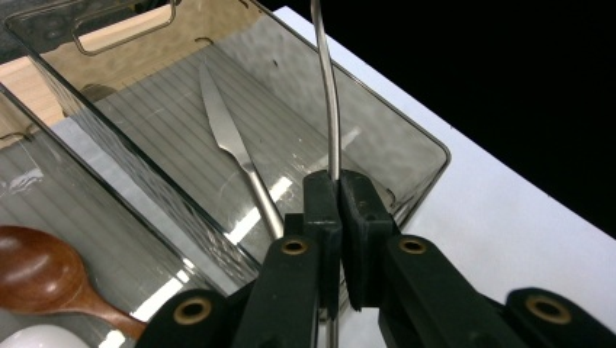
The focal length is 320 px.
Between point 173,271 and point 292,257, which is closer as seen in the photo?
point 292,257

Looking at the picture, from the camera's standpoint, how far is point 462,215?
0.298m

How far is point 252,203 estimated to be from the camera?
0.250 meters

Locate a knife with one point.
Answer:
[227, 134]

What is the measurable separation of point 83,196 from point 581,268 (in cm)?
43.8

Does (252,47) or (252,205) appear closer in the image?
(252,205)

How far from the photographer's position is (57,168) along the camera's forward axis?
8.82 inches

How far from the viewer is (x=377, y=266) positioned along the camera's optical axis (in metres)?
0.079

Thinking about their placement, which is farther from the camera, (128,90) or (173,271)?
(128,90)

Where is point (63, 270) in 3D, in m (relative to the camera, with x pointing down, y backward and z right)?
(0.055, -0.179, -0.140)

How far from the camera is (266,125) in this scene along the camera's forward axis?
292 millimetres

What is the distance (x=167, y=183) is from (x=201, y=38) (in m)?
0.220

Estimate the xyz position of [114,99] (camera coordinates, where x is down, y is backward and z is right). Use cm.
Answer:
(-6.4, -26.7, -16.5)

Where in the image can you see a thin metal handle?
(331,102)

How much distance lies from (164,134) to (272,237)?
0.410ft

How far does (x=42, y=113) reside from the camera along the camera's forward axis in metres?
0.241

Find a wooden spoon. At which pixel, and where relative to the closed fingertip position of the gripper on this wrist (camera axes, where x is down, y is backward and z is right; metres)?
[44, 273], offset (0.048, -0.062, -0.157)

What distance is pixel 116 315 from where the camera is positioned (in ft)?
0.586

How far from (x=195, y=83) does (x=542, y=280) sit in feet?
1.210

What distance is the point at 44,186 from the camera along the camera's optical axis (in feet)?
0.708
